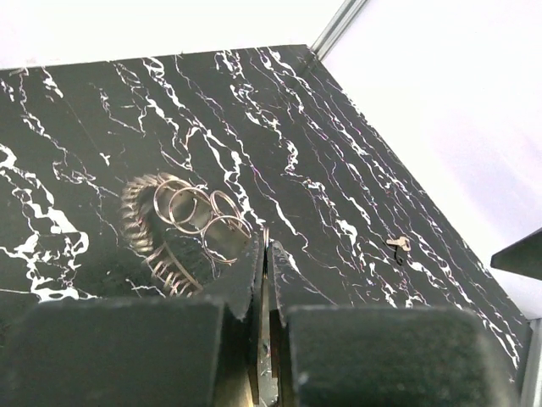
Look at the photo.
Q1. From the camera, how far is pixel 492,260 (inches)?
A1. Estimated at 12.6 in.

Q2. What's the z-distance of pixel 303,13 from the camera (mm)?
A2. That's 607 mm.

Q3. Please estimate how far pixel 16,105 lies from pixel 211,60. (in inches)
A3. Around 10.9 in, point to point.

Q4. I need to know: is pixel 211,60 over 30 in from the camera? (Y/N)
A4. N.

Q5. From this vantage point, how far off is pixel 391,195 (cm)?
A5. Maybe 58.6 cm.

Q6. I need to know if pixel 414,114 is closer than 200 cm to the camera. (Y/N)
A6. Y.

